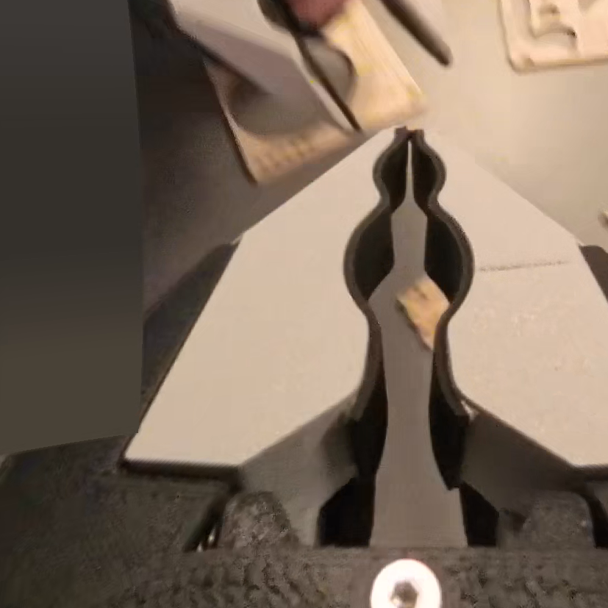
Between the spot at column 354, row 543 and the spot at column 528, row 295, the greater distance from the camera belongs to the spot at column 354, row 543.
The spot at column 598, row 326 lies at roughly 0.08 meters from the camera.
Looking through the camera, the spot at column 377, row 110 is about 0.27 meters away.
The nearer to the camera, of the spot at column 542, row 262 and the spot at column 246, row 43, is the spot at column 542, row 262.
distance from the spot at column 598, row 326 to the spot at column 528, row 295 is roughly 0.01 meters
